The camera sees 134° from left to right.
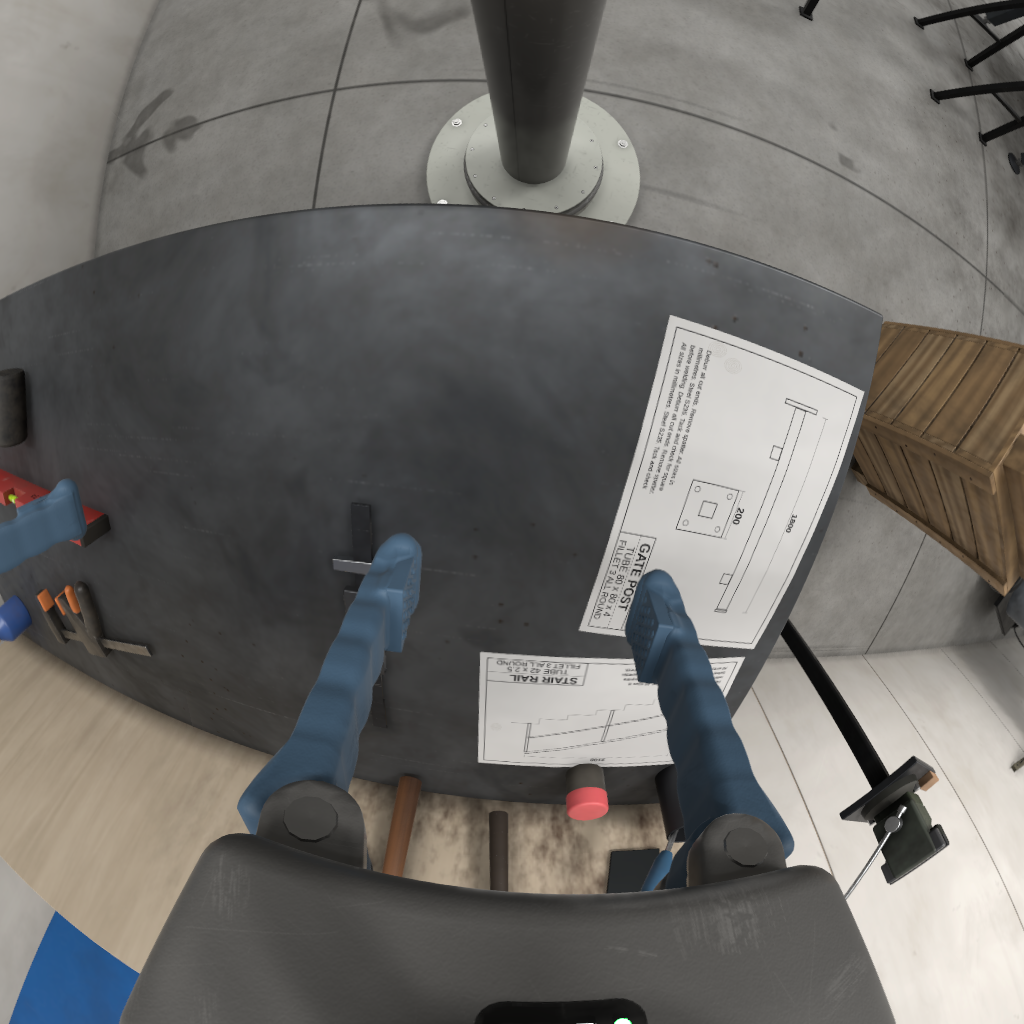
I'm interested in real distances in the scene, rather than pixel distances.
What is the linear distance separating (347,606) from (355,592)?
2.1 centimetres

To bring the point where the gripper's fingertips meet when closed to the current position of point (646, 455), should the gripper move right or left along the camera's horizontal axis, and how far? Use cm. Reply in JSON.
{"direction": "right", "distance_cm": 10.2}

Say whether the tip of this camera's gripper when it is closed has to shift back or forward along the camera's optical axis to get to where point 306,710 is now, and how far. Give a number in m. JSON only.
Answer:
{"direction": "back", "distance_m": 0.094}

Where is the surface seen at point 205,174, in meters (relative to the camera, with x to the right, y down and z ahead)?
(-0.969, -1.067, 0.845)

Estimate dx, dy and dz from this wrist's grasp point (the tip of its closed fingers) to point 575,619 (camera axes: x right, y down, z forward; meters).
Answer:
(0.055, 0.072, 0.237)

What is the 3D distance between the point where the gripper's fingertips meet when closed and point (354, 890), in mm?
140

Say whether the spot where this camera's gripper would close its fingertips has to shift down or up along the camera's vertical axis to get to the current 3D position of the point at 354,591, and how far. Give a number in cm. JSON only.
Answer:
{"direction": "down", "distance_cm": 4.5}

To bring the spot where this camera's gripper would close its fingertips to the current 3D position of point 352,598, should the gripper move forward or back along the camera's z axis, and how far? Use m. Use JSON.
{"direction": "forward", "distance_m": 0.225}

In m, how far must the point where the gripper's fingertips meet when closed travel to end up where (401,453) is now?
0.215

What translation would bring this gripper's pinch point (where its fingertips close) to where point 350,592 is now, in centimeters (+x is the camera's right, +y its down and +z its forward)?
(-16.1, 4.6, 22.3)

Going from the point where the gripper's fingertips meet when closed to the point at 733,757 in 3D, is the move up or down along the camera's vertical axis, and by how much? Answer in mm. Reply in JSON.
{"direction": "down", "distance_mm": 25}

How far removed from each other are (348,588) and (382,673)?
0.111 m

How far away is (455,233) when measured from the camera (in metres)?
0.276

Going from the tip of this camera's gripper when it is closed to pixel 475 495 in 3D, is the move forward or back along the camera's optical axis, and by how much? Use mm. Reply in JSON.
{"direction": "forward", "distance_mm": 188}

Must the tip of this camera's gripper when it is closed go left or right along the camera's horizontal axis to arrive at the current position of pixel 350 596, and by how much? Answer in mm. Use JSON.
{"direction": "left", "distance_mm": 162}

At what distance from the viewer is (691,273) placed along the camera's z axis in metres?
0.279

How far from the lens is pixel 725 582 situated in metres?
0.389

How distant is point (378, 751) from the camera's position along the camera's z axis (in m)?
0.522

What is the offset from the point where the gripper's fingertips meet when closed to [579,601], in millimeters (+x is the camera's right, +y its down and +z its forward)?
(57, 52, 228)
